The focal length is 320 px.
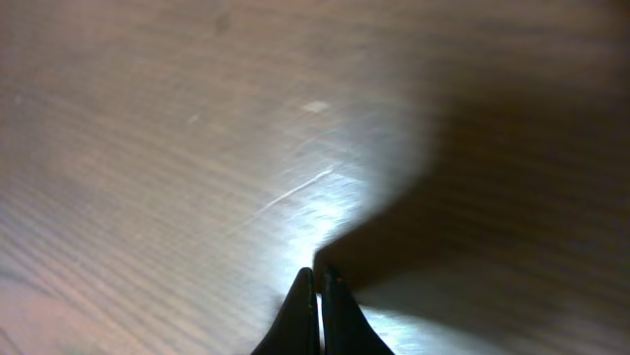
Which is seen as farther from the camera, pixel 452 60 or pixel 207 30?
pixel 207 30

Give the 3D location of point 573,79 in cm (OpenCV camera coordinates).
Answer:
(5.3, -2.0, 6.4)

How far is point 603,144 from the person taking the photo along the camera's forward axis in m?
0.065

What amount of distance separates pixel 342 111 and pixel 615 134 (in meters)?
0.058

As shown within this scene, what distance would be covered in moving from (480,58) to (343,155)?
39mm

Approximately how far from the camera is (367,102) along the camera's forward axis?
0.269ft

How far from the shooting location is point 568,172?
6.8 centimetres

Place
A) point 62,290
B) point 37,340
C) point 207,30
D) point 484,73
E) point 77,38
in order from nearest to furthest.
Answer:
point 484,73 < point 207,30 < point 77,38 < point 62,290 < point 37,340

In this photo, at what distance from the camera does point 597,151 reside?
0.215 feet

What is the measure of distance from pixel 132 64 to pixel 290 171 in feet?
0.228

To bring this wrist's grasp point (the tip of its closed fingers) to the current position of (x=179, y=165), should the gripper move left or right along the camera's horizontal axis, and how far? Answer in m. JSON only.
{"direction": "left", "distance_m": 0.047}

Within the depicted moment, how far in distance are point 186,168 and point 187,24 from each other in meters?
0.046

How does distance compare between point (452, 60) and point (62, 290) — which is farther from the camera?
point (62, 290)

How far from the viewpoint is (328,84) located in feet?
0.278

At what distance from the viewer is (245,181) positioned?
4.04 inches

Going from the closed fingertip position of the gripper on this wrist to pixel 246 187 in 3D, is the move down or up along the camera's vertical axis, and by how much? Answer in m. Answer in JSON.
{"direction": "up", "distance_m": 0.031}

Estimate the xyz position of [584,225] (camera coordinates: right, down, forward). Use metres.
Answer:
(0.060, 0.011, 0.069)

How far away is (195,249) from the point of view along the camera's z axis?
118 mm

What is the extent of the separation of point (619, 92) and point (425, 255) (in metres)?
0.053

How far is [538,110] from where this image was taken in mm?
68

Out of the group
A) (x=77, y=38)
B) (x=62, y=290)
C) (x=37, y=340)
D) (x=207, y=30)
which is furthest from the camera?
(x=37, y=340)

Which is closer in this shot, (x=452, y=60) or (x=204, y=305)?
(x=452, y=60)

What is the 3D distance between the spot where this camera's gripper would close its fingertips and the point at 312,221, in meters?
0.021

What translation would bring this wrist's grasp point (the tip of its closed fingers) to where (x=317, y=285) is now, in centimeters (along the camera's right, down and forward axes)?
(0.2, -0.1, 0.4)

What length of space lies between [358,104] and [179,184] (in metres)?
0.071

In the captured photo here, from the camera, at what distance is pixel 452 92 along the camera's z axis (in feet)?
0.242

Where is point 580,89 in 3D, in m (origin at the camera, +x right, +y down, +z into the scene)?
(0.055, -0.018, 0.064)
